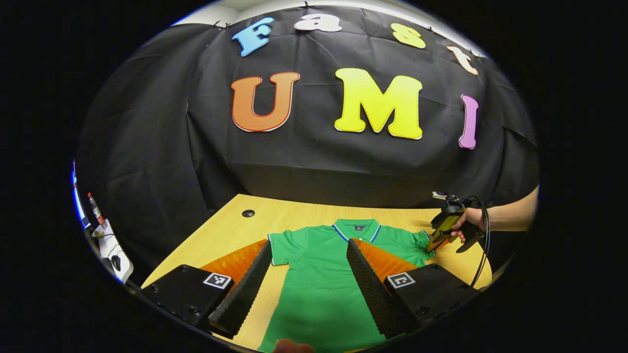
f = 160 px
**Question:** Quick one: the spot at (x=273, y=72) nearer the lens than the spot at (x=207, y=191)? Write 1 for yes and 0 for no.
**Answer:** 1

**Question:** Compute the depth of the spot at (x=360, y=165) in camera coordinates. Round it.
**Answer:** 58 cm.

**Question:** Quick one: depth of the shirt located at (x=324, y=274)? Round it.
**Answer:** 31 cm.

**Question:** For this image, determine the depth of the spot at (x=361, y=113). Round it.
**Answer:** 51 cm.

